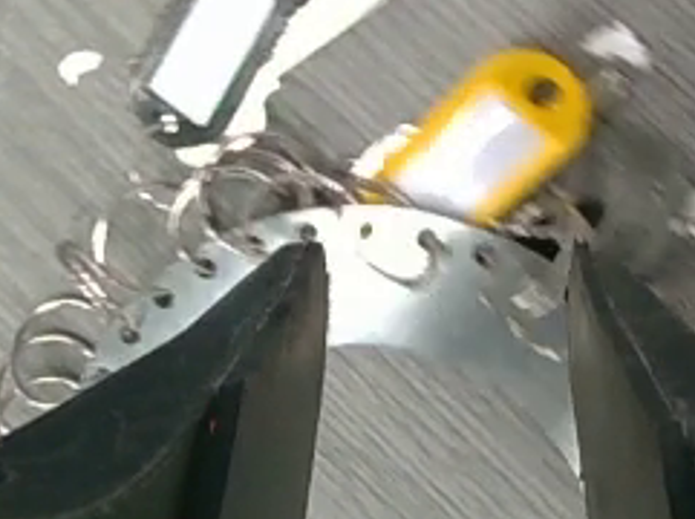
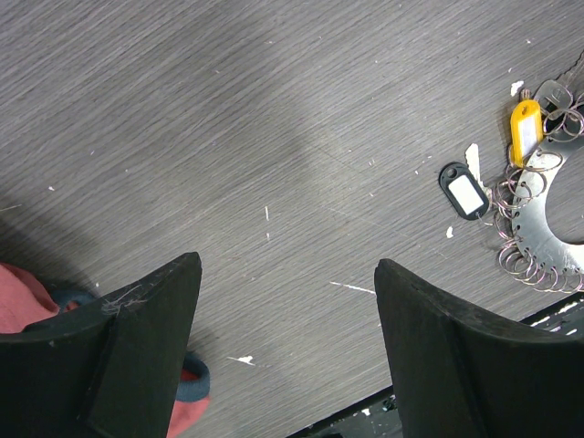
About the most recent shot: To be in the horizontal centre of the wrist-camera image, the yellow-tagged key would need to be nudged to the left.
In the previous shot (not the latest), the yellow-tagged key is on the right.
